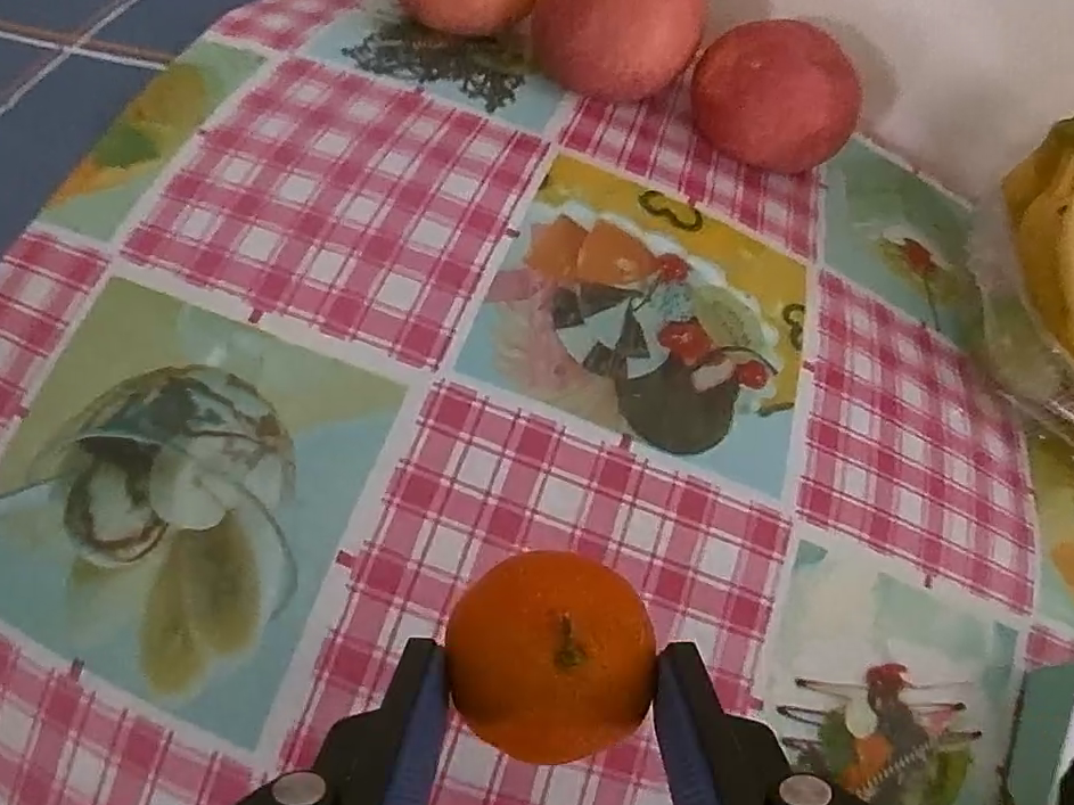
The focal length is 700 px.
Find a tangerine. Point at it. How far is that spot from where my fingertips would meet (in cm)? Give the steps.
Where the fingertips would meet: pixel (541, 654), depth ≈ 13.1 cm
Tangerine: pixel (552, 650), depth ≈ 11.2 cm
Forward = object depth − fingertip depth = 11.2 − 13.1 = -1.9 cm
Right of the fingertips ≈ 0.2 cm
Down from the fingertips ≈ -0.6 cm
Total distance = √(forward² + right² + down²) = √((-1.9)² + 0.2² + (-0.6)²) = 2.0 cm
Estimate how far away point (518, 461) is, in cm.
20.5
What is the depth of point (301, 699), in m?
0.167
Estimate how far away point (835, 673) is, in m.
0.205
